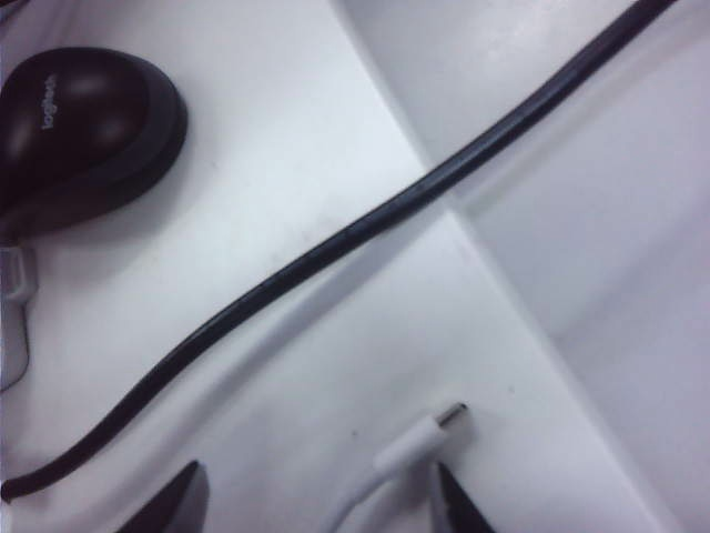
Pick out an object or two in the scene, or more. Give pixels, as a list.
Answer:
- thick black cable (334, 238)

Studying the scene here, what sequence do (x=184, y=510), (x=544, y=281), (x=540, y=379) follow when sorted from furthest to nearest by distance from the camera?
(x=544, y=281) → (x=540, y=379) → (x=184, y=510)

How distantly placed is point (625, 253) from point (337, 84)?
0.106 metres

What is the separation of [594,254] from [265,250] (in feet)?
0.351

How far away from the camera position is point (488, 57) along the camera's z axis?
0.657ft

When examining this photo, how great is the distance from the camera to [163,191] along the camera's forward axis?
0.623 ft

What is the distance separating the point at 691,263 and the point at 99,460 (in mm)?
206

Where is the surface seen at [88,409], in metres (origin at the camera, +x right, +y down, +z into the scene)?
(-0.102, 0.052, 0.187)

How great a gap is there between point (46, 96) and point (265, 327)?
11.2cm

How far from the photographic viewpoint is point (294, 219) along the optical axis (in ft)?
0.517

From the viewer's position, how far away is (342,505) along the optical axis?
0.425ft

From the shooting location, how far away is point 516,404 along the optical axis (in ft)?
0.378

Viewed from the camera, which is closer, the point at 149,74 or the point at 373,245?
the point at 373,245

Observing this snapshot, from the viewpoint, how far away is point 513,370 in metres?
0.117

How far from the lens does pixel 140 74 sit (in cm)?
17.7

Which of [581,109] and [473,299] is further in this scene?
[581,109]

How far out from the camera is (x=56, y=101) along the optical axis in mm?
171

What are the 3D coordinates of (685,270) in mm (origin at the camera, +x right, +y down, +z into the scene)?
(97, 1, 153)
